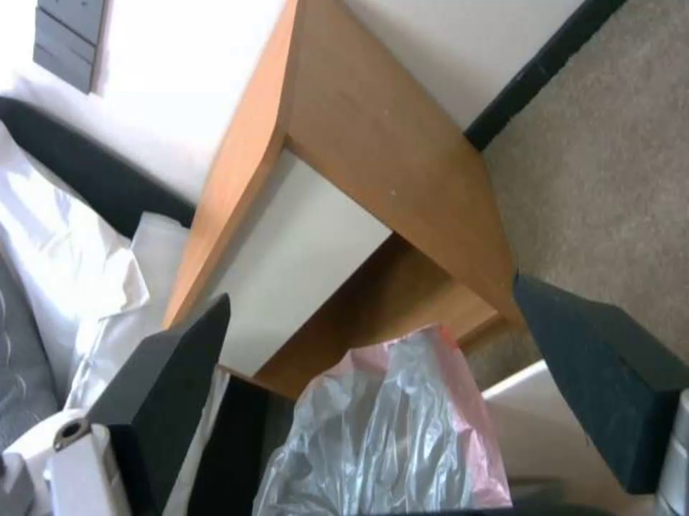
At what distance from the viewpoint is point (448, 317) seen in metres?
0.569

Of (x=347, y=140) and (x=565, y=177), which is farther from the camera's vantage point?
(x=565, y=177)

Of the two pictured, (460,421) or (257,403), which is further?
(257,403)

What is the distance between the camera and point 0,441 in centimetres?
52.9

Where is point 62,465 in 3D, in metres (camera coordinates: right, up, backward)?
(-0.053, -0.029, -0.064)

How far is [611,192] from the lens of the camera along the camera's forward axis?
501 mm

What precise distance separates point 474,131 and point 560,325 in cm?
67.2

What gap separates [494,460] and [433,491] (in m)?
0.047

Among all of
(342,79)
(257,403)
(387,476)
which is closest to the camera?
(387,476)

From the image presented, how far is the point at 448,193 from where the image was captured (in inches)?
20.76

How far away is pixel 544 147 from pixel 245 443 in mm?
677

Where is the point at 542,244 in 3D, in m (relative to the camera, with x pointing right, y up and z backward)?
(0.318, 0.017, -0.563)

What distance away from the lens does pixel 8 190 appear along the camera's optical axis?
2.049 feet

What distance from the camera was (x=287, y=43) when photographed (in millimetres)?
415

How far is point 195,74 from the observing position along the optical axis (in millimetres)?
635

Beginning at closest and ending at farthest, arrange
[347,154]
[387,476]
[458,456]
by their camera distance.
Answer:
[458,456]
[387,476]
[347,154]

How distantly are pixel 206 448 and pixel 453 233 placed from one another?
1.612 feet

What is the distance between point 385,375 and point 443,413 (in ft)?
0.224

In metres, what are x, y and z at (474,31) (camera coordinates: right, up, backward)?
(0.220, 0.292, -0.593)

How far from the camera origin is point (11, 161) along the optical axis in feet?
2.088

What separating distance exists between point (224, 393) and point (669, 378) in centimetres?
67.5

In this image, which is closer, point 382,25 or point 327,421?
point 327,421

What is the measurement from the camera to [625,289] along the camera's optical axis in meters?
0.453
